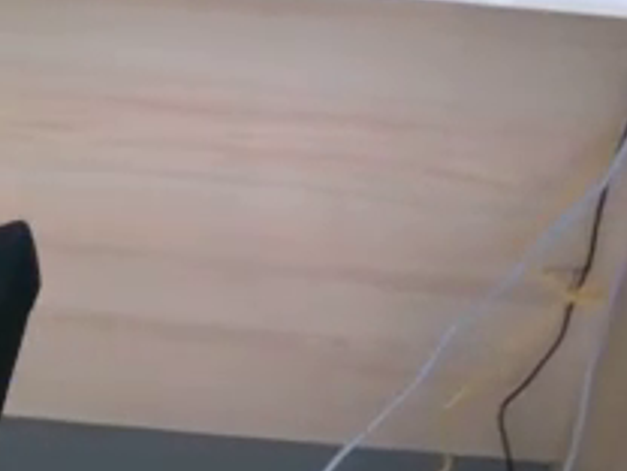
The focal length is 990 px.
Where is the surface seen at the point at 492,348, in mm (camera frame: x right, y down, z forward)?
(207, 132, 1151)

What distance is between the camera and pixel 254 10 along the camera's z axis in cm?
91.2

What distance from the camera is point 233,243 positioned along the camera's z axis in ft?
3.61

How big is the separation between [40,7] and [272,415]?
0.60m

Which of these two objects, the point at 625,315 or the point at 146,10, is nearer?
the point at 146,10

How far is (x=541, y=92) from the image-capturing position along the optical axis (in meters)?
0.93

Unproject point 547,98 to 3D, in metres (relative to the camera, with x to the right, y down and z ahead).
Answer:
(0.218, -0.126, 0.938)

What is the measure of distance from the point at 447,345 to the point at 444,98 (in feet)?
1.09

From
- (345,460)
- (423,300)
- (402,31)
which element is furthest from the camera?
(345,460)

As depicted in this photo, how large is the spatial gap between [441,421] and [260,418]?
0.23 metres

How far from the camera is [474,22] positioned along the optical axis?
0.90 m

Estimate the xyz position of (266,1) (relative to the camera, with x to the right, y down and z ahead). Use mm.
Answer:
(-40, -204, 904)

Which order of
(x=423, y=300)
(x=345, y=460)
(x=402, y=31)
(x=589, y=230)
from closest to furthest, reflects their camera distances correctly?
(x=402, y=31), (x=589, y=230), (x=423, y=300), (x=345, y=460)

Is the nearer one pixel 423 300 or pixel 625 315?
pixel 625 315

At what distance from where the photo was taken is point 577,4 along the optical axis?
30.9 centimetres

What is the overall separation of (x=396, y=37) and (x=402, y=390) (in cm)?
48.7

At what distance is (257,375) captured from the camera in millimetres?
1245

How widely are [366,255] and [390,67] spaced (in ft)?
0.78

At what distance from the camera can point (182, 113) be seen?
3.258 feet

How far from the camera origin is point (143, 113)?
1.00 meters

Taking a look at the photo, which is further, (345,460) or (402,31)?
(345,460)

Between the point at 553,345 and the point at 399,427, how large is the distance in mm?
243

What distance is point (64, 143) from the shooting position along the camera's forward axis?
1.03 meters
